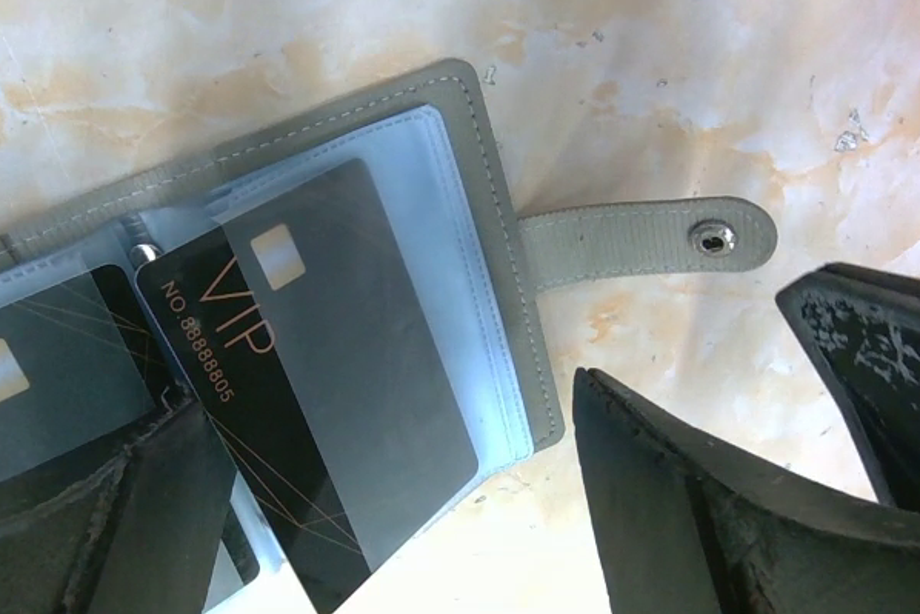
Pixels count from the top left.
<question>Confirm or deny: the black VIP credit card @ (x=280, y=299) is wider than 100 millimetres.</question>
<answer>No.</answer>
